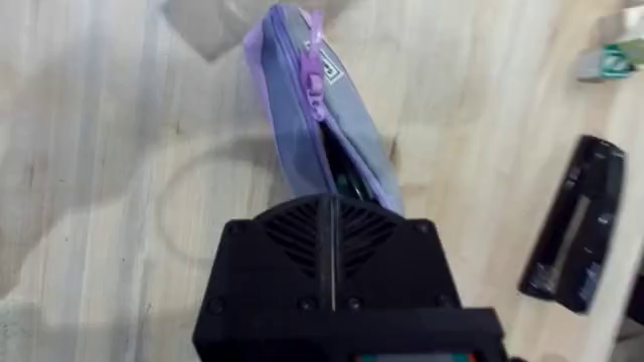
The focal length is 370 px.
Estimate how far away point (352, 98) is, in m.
0.297
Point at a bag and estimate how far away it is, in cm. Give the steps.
Position in the image: (334, 160)
Endpoints: (275, 134), (361, 99)
Apparent span = sqrt((361 - 275)^2 + (134 - 99)^2) = 93 px
Physical span: about 7.6 cm
Depth = focal length * physical span / apparent span = 370 * 7.6 / 93 = 30.2 cm
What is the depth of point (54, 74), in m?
0.332
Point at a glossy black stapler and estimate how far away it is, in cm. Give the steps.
Position in the image: (561, 273)
Endpoints: (552, 299), (610, 142)
Apparent span = sqrt((610 - 552)^2 + (299 - 142)^2) = 167 px
Physical span: about 16.9 cm
Depth = focal length * physical span / apparent span = 370 * 16.9 / 167 = 37.4 cm
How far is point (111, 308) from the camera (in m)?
0.373
